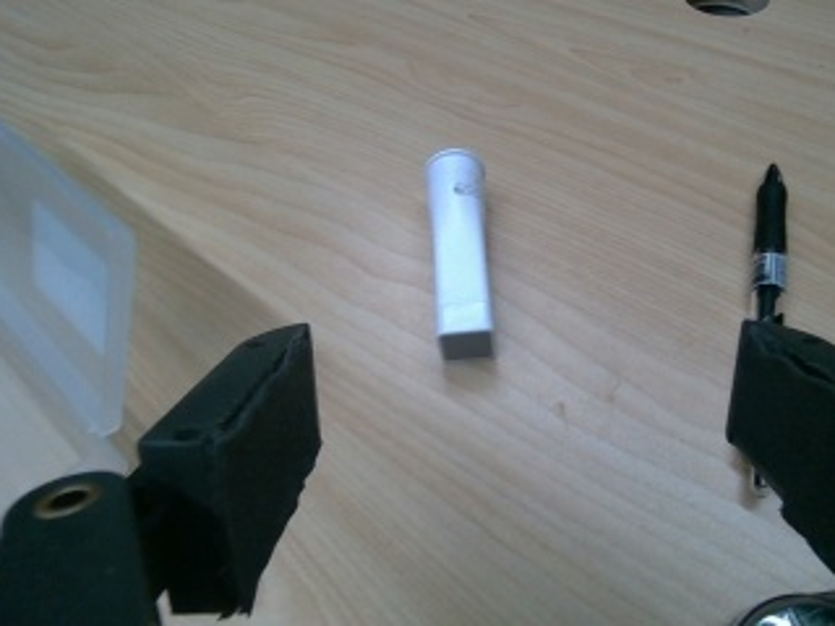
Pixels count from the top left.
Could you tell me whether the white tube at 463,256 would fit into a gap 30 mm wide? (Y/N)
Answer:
Y
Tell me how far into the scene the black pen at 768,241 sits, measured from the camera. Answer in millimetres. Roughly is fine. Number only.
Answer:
215
